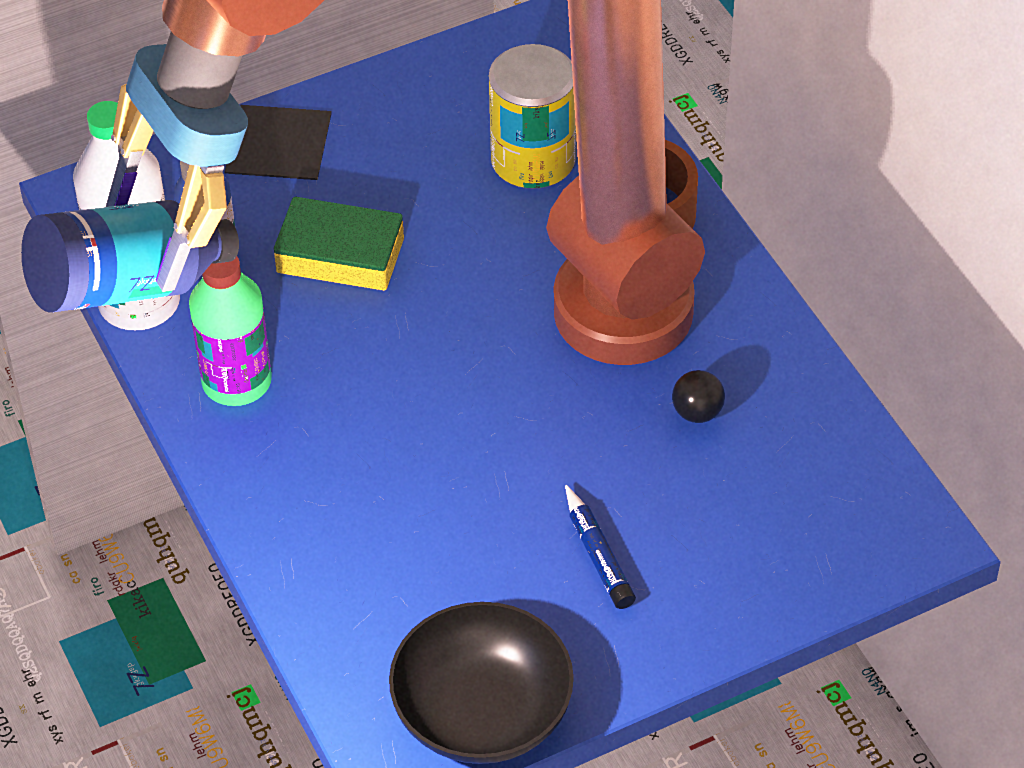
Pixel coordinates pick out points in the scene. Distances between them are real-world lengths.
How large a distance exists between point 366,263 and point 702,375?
0.305 m

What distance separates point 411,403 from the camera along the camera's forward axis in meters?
2.296

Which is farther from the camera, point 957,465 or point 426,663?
point 957,465

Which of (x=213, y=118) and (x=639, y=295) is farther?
(x=639, y=295)

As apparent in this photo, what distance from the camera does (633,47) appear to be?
2056 mm

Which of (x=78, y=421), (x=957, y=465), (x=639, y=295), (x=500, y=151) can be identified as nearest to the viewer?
(x=639, y=295)

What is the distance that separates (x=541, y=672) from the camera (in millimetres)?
2115

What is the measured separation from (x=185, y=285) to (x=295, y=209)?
472 mm

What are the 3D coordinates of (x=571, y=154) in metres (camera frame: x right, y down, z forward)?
(0.052, -0.199, 2.435)

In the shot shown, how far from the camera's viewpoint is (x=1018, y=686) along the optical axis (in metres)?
2.724

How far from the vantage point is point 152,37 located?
2669mm

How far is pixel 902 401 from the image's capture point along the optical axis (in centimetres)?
272.9

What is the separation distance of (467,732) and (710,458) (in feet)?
1.056

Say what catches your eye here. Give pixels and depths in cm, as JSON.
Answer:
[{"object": "bottle", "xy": [111, 255], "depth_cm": 187.7}, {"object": "can", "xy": [532, 116], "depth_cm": 236.9}]

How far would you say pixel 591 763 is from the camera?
299.3cm

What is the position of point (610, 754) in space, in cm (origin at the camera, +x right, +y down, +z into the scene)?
(10.5, 39.6, 300.0)

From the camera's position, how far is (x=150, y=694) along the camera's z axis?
3.055 meters

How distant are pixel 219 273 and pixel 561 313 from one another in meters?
0.295
